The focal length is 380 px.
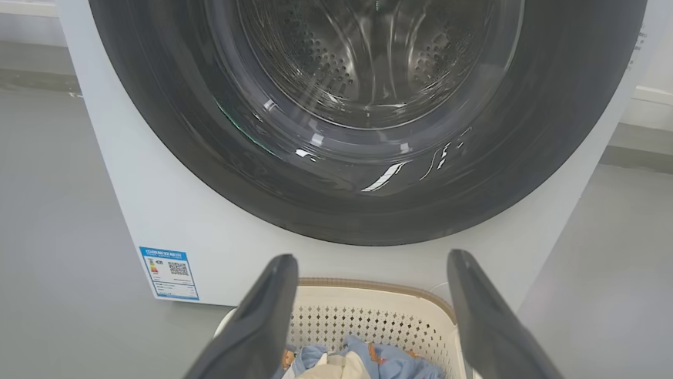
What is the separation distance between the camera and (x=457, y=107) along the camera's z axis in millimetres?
417

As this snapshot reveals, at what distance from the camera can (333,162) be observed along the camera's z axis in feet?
1.488

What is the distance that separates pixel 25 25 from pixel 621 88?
5.531 ft

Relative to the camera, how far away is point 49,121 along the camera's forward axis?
3.729 feet

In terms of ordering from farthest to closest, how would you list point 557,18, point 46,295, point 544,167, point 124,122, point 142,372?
point 46,295, point 142,372, point 124,122, point 544,167, point 557,18

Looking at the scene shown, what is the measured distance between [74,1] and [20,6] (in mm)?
1133

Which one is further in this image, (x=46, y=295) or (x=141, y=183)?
(x=46, y=295)

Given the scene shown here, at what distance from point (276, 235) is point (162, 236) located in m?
0.156

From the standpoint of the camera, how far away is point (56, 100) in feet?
4.086

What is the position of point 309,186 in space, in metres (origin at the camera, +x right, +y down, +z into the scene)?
(-0.030, -0.002, 0.442)

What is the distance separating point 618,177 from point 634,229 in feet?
0.904

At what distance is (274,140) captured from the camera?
0.440m

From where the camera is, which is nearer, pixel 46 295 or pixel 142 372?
pixel 142 372

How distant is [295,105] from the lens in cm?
45.8

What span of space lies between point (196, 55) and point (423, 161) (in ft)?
0.834

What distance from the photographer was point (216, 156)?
429 millimetres

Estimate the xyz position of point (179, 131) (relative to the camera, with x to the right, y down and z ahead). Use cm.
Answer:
(-16.0, -5.9, 41.6)

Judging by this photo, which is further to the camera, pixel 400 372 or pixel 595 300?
pixel 595 300

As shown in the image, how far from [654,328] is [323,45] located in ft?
2.481

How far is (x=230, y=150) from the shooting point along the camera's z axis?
0.428 meters

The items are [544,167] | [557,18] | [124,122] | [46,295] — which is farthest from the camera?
[46,295]

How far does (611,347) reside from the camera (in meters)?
0.605

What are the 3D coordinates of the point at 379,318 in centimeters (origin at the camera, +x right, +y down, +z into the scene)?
(6.1, 18.6, 54.9)
